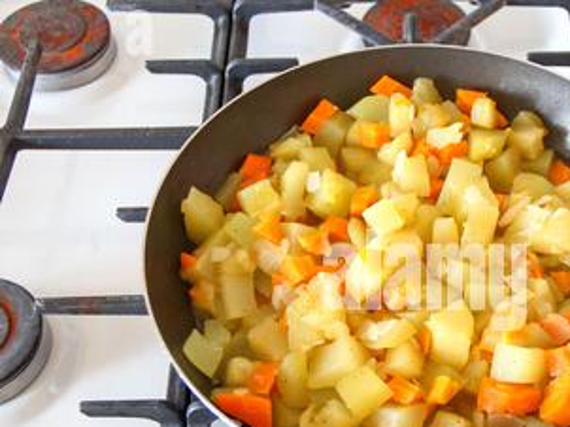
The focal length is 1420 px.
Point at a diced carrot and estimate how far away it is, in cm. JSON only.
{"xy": [508, 397], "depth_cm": 66.9}
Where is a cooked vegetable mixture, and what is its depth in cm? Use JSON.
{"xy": [421, 288], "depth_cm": 69.5}
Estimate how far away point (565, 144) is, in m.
0.784
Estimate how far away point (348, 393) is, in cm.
66.0
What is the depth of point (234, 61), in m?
0.791
